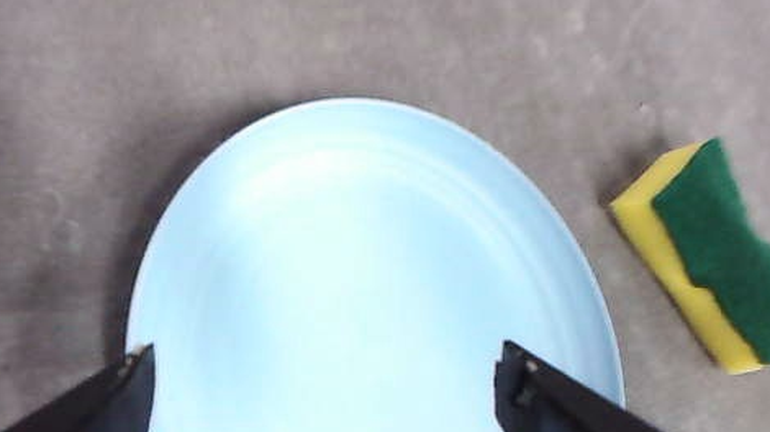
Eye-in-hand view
Gust hitting the sponge on its centre-facing side: would it move right or left in the photo? Answer: right
To move the sponge away from the middle of the image, do I slide it right or left? Answer: right
